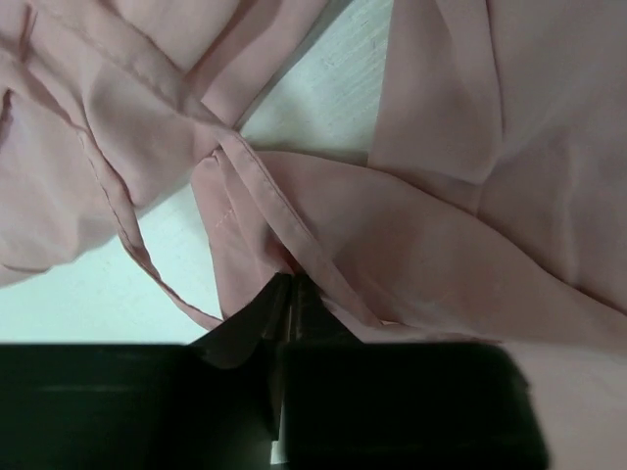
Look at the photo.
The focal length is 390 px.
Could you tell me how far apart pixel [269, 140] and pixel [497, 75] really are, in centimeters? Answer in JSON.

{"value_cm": 7.9}

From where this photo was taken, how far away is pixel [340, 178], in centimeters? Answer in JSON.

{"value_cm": 14.2}

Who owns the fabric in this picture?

Can't tell from the photo.

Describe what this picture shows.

A black gripper is at the bottom of the view, over crumpled fabric with narrow straps or strips on a pale surface.

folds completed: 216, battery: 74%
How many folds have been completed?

216 folds have been completed.

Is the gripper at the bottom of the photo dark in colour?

Yes, it is.

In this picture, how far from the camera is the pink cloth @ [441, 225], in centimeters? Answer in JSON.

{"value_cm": 14.0}

